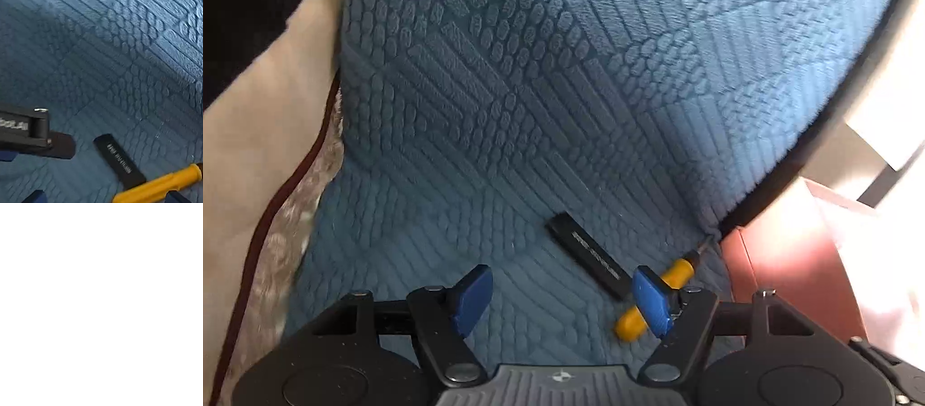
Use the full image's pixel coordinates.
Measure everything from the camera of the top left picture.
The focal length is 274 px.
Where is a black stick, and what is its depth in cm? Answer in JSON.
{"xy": [119, 162], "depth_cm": 29.8}
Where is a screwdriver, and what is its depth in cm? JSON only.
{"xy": [156, 188], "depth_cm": 25.7}
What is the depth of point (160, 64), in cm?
28.8
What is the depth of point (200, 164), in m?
0.273
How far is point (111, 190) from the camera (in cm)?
27.8
